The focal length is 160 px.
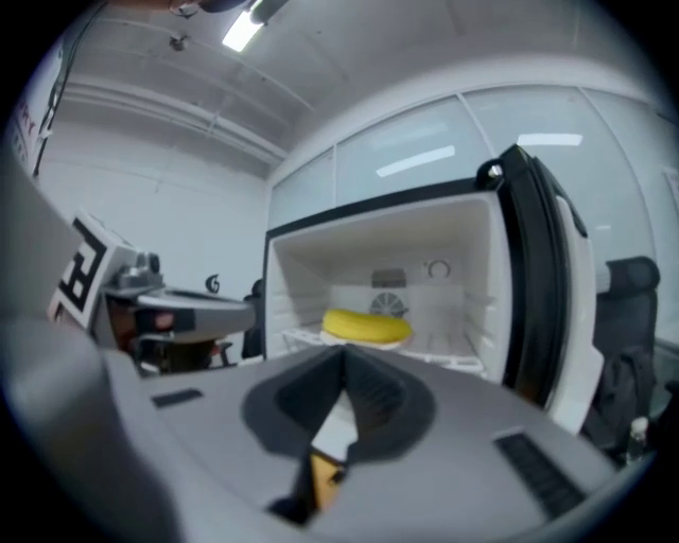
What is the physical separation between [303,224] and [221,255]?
1.737m

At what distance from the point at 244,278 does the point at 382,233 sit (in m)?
1.841

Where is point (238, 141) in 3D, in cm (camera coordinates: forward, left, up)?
(141.3, 122.9, 151.1)

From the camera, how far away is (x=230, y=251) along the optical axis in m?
1.571

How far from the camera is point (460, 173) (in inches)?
25.84

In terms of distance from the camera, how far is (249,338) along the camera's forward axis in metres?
1.111

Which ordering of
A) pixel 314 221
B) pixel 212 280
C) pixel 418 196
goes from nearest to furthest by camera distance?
pixel 418 196 → pixel 314 221 → pixel 212 280

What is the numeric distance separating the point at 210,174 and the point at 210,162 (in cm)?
17.2

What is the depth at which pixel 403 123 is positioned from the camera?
34.21 inches

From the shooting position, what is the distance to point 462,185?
0.457ft

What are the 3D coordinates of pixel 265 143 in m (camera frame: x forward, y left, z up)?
(1.551, 0.918, 1.515)

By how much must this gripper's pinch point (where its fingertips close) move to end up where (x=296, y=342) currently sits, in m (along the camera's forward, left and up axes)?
(0.239, 0.097, -0.119)

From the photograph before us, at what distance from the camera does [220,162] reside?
1491 millimetres

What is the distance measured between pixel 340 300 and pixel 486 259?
0.368 metres

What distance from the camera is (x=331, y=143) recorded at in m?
1.272

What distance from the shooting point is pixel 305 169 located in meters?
1.489

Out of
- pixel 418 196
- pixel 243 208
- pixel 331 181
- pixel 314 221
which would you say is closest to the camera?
pixel 418 196

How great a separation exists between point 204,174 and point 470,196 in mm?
2345

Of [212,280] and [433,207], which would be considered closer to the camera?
[433,207]

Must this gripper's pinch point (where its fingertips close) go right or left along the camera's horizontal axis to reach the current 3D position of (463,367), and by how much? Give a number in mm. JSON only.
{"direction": "right", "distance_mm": 154}

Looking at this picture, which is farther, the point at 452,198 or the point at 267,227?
the point at 267,227

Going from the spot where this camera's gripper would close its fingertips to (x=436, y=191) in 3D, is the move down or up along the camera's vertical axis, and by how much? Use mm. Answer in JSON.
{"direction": "up", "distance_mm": 140}

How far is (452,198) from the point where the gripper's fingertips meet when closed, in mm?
185

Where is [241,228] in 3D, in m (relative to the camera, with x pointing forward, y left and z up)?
(1.680, 1.176, 0.467)

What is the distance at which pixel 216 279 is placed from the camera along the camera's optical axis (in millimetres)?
1430

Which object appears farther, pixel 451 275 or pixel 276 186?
pixel 276 186

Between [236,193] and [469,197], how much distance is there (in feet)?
7.370
